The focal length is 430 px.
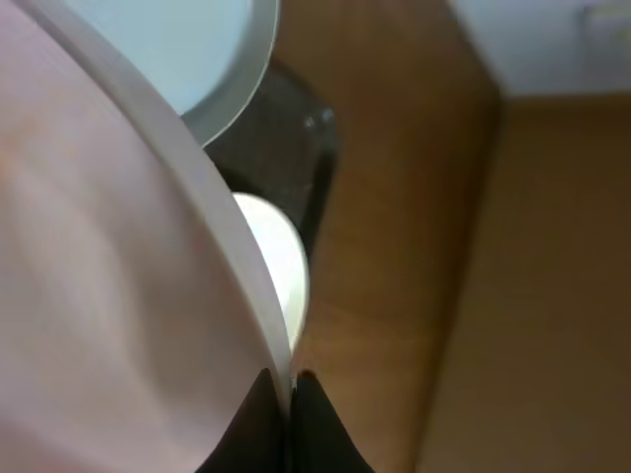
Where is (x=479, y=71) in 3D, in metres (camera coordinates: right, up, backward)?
(0.248, 0.251, -0.663)

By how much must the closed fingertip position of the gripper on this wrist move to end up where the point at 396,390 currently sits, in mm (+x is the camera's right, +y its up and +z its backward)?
(123, -189, -533)

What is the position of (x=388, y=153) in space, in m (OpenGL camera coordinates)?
(0.083, 0.096, -0.498)

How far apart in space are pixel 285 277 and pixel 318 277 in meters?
0.075

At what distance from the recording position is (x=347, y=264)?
0.471 meters

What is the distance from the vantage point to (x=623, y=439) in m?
0.634

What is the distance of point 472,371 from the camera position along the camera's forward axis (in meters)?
0.750

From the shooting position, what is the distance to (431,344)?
70.7 centimetres

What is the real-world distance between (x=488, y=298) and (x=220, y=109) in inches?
24.58

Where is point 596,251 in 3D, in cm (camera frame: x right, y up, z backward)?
(43.4, -2.3, -68.8)

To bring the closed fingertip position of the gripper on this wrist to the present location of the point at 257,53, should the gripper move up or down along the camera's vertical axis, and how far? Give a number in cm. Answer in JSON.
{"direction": "up", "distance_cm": 16.1}

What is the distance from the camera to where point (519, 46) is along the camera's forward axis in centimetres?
64.0

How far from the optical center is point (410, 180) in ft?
1.815

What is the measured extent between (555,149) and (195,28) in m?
0.679

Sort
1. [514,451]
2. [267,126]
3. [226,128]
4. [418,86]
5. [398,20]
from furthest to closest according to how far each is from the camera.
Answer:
[514,451] → [418,86] → [398,20] → [267,126] → [226,128]

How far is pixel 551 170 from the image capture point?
741mm

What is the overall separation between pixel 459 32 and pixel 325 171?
0.345 metres

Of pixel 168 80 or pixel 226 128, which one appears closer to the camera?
pixel 168 80

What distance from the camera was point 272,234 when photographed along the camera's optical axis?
33.6 centimetres

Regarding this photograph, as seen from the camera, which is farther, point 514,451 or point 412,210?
point 514,451

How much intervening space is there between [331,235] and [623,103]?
57.9 centimetres

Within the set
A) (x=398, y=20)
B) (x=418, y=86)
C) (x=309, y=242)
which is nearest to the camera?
(x=309, y=242)

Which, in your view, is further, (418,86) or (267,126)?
(418,86)

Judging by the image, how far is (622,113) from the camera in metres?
0.703

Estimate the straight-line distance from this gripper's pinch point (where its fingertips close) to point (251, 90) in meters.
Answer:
0.248

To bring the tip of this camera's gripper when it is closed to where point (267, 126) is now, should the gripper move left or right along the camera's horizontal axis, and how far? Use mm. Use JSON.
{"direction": "left", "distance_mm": 32}

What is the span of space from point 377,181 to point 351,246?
82 millimetres
